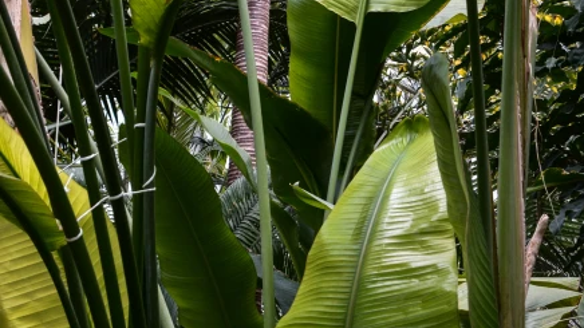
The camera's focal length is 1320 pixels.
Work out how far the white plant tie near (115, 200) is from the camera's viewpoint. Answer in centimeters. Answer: 284.0
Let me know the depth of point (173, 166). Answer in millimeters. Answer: 3691
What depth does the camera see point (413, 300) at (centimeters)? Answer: 306.8
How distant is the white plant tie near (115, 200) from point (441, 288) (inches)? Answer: 30.7
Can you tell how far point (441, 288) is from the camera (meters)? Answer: 3.059
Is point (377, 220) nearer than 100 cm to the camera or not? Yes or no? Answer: No.
